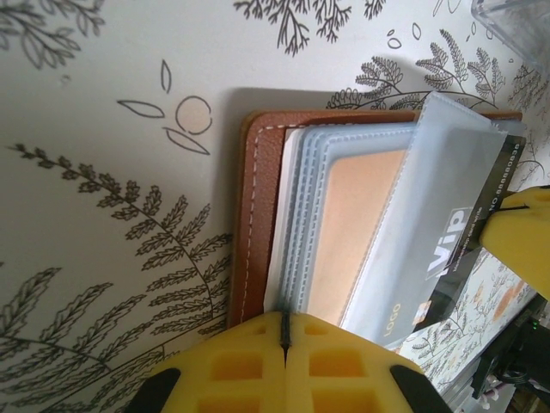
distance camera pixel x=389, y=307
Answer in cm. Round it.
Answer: 12
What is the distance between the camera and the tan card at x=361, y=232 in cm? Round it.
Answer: 9
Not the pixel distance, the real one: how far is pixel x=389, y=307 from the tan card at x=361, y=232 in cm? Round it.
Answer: 5
